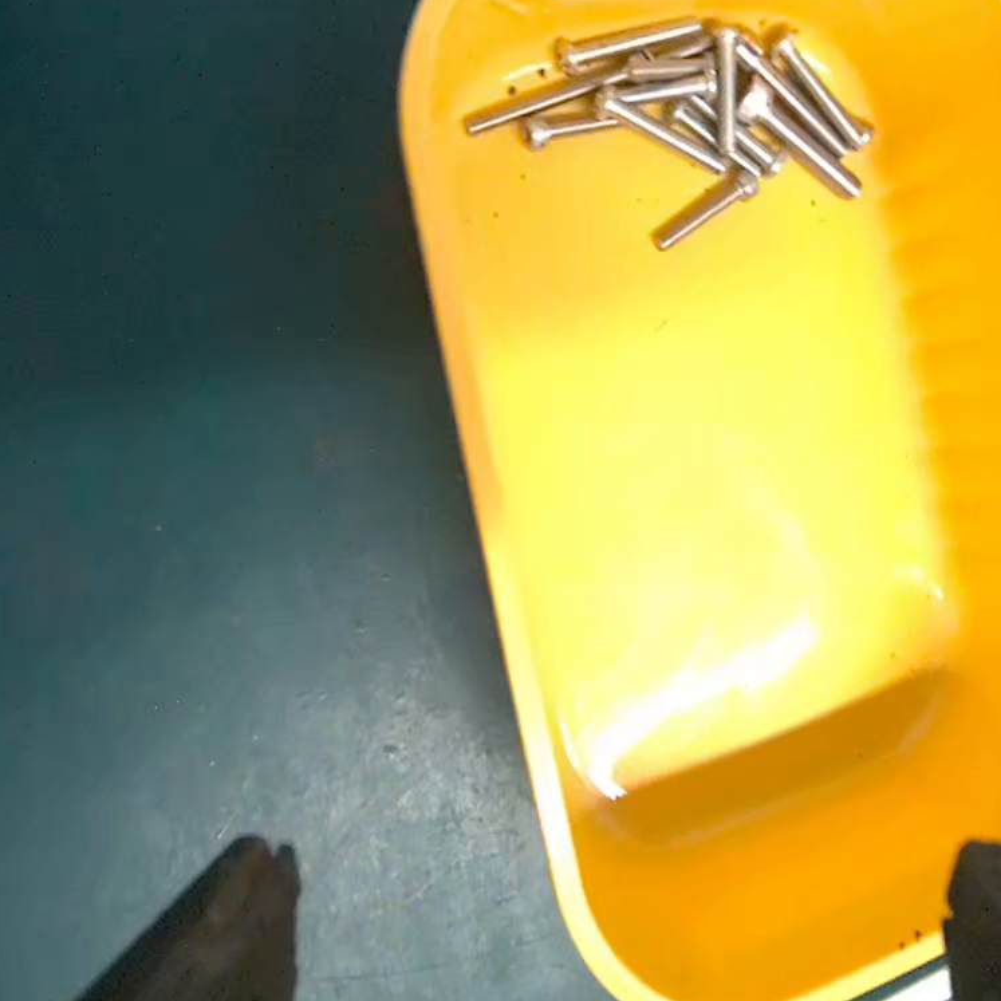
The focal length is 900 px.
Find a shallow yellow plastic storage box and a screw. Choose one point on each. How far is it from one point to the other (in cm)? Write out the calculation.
Shallow yellow plastic storage box: pixel (785, 442), depth ≈ 27.2 cm
Screw: pixel (740, 186), depth ≈ 26.3 cm
Difference across the image ≈ 7.2 cm
Depth difference = 27.2 - 26.3 = 0.9 cm
Straight-line distance = √(difference across the image² + depth difference²) = √(7.2² + 0.9²) = 7.3 cm
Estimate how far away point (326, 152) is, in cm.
23.5
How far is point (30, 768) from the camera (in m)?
0.213
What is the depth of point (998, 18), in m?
0.227
